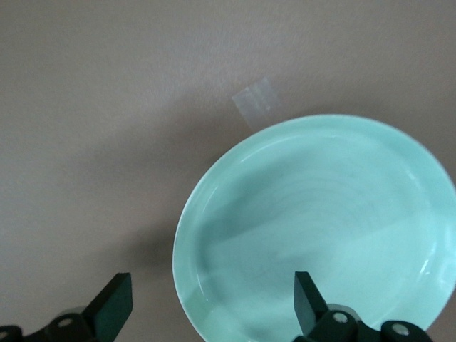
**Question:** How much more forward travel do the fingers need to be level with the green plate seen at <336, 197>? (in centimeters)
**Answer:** 1.5 centimeters

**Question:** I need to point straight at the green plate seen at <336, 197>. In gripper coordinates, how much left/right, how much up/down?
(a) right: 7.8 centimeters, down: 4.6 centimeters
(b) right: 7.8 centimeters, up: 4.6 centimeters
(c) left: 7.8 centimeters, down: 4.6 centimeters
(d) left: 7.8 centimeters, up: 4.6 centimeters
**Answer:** b

